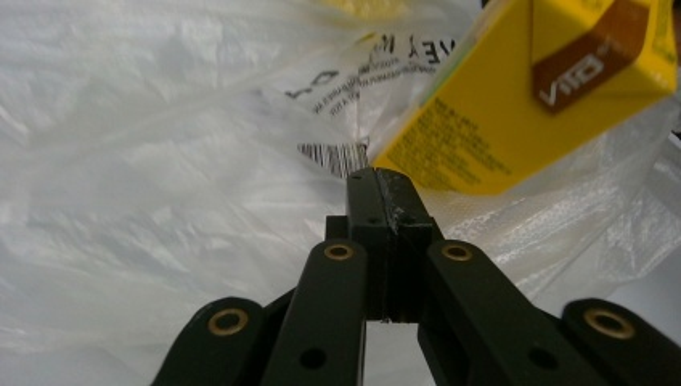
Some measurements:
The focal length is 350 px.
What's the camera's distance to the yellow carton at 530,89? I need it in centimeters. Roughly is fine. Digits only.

9

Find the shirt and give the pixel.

no shirt in this image

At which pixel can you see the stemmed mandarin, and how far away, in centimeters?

no stemmed mandarin in this image

